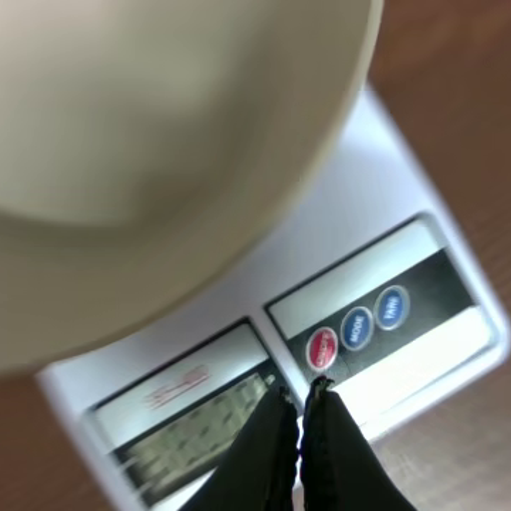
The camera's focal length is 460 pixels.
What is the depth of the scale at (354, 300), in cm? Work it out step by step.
True size: about 15.5 cm
Edge pixels: (79, 452), (449, 216)
Size in the image = sqrt((449 - 79)^2 + (452 - 216)^2) = 439 px
Depth = focal length * true size / size in the image = 460 * 15.5 / 439 = 16.2 cm
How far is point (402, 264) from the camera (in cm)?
16.4
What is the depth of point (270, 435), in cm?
7.4
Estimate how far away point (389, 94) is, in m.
0.190
